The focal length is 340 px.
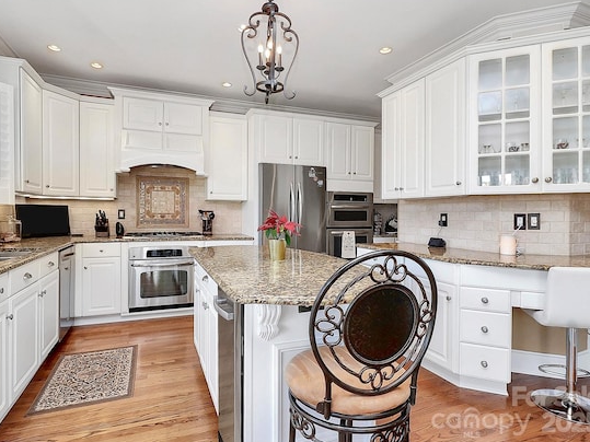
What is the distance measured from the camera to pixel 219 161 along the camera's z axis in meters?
4.19

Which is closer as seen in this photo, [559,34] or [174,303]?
[559,34]

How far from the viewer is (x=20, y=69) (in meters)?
2.71

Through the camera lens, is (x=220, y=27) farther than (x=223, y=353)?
Yes

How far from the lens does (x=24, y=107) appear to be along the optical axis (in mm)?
2801

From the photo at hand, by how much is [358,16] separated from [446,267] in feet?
6.41

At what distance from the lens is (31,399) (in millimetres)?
2032

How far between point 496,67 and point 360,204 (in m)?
2.32

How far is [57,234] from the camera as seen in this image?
361cm

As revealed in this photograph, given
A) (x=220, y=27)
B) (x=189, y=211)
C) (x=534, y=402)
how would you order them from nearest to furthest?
(x=534, y=402) < (x=220, y=27) < (x=189, y=211)

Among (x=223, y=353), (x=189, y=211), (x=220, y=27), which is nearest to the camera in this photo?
(x=223, y=353)

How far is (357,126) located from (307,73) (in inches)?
51.8

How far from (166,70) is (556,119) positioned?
11.2 feet

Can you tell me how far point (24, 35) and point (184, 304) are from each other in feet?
9.56

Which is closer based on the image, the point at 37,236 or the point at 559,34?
the point at 559,34

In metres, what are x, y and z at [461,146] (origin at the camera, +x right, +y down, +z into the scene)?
(1.27, -0.58, 2.67)

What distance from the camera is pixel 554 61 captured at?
7.97 ft

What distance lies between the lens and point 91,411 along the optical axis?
1946mm

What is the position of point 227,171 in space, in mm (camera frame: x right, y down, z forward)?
(-867, -632, 4234)

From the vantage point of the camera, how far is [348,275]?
1.62 metres

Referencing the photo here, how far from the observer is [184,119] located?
3918 mm

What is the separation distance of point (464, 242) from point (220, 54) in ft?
9.04

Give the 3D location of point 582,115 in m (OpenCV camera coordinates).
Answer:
(1.93, -0.71, 2.39)
